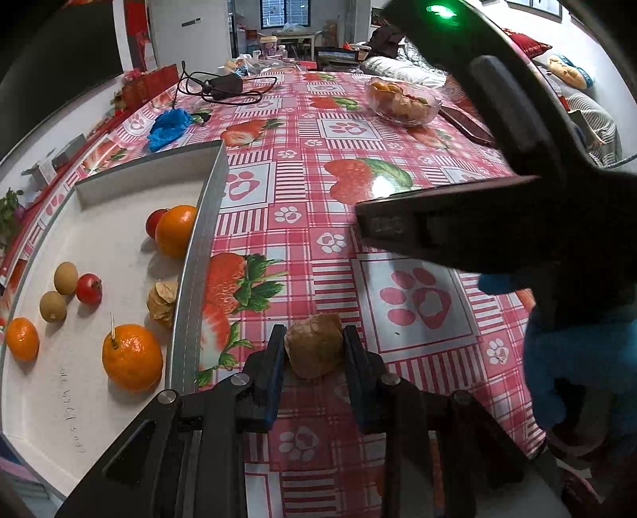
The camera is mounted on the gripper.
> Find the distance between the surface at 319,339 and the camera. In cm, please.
It's 10.3 cm away.
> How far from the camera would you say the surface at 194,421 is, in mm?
Roughly 61 mm.
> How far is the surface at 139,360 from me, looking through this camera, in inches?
3.5 in or so.
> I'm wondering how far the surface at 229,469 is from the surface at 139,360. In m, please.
Looks like 0.080 m.
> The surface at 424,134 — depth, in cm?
Maybe 28.4 cm.
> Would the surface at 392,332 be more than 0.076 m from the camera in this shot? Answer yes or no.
Yes
